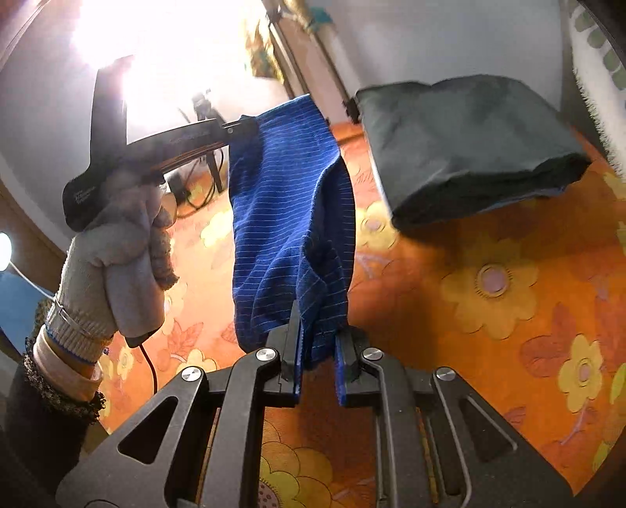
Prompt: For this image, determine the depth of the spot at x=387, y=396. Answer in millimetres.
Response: 57 mm.

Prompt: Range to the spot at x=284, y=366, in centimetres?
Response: 7.4 cm.

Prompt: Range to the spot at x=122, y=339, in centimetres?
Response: 31.2 cm.

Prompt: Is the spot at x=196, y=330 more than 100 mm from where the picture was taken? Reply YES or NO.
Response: YES.

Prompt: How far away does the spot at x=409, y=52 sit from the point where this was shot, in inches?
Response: 11.8 in.

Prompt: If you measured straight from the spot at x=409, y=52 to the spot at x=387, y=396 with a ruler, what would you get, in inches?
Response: 19.0 in.

